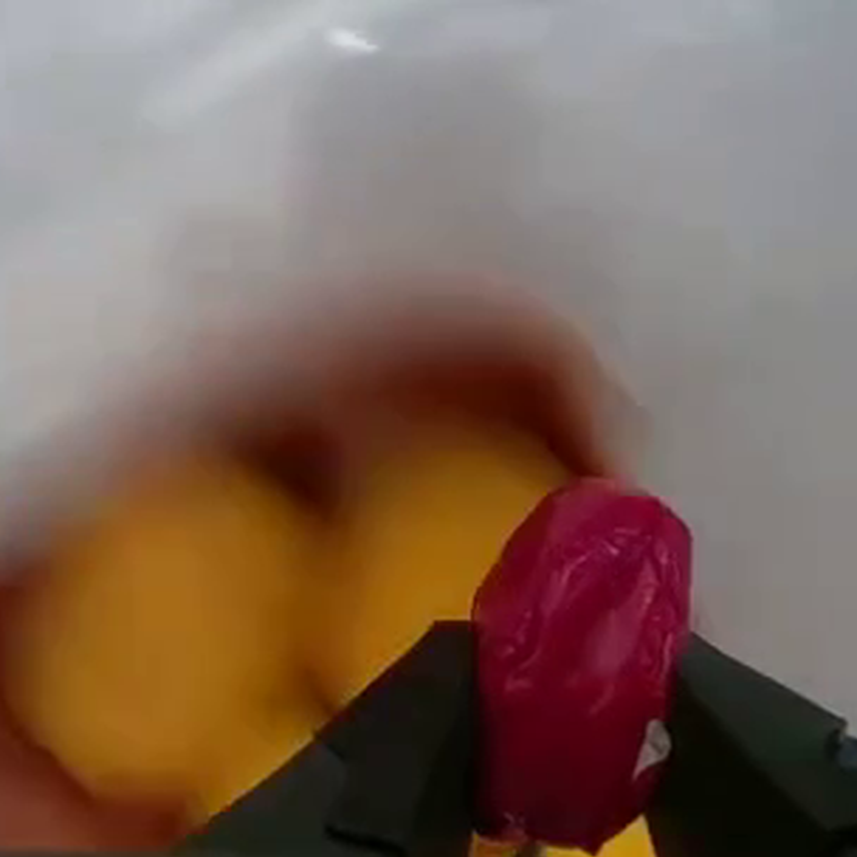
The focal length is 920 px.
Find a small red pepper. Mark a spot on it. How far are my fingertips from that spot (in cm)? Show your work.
Where the fingertips would meet: pixel (548, 676), depth ~ 11.0 cm
Small red pepper: pixel (579, 663), depth ~ 8.7 cm
Forward = object depth - fingertip depth = 8.7 - 11.0 = -2.3 cm
Right of the fingertips ~ 0.1 cm
Down from the fingertips ~ -0.5 cm
Total distance = sqrt(forward**2 + right**2 + down**2) = sqrt((-2.3)**2 + 0.1**2 + (-0.5)**2) = 2.4 cm
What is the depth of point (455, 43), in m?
0.18
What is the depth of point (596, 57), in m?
0.18
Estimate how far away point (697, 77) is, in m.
0.18
